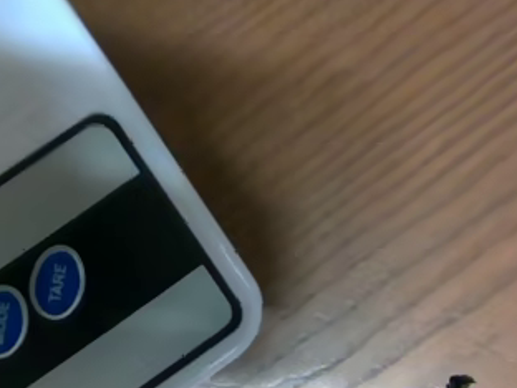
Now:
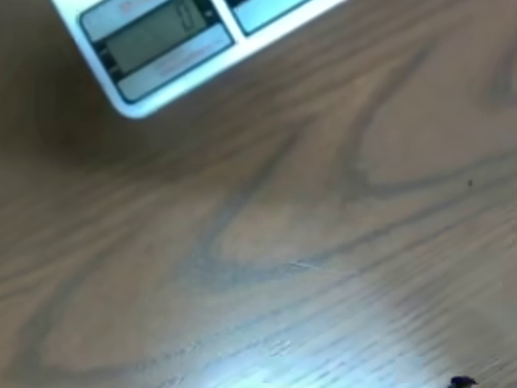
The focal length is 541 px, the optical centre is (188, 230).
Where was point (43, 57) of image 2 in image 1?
out of view
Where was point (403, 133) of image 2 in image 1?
out of view
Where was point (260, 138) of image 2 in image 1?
out of view
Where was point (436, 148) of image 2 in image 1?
out of view
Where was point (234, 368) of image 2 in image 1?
out of view
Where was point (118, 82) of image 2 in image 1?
out of view
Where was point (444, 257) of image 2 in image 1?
out of view
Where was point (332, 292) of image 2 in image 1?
out of view
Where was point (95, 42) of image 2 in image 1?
out of view
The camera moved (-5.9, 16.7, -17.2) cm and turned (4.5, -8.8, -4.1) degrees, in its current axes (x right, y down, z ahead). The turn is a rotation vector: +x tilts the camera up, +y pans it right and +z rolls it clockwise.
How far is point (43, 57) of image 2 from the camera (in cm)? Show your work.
Match in image 1: out of view, so can't triangulate
Depth by eye ~ 30.7 cm
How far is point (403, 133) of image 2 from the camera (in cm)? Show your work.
Match in image 1: out of view, so can't triangulate
Depth by eye ~ 29.8 cm
